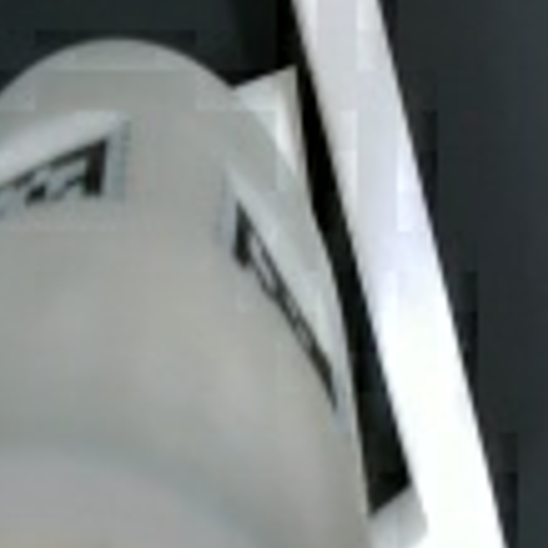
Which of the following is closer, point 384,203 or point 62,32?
point 384,203

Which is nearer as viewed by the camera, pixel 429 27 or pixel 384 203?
pixel 384 203

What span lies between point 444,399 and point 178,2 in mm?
108

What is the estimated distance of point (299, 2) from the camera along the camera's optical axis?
0.23 m

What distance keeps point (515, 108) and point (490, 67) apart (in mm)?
11

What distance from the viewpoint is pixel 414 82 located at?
257mm

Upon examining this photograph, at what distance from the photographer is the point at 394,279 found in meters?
0.23

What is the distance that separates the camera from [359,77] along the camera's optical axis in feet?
0.75

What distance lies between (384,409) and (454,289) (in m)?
0.03

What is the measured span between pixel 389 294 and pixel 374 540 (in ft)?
0.16

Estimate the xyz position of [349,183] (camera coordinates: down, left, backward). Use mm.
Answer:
(-15, -22, -230)

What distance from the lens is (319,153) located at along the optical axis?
252 mm

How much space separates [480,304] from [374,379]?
1.51 inches

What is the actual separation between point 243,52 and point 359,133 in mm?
46

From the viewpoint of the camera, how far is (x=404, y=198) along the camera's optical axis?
0.23 metres

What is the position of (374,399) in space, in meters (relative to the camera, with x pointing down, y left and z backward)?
(0.023, -0.033, -0.261)

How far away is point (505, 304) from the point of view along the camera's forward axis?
26.2 cm

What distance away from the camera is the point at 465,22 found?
0.26m

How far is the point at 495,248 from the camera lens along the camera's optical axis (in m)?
0.26

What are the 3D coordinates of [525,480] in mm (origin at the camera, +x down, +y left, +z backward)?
(40, -86, -265)
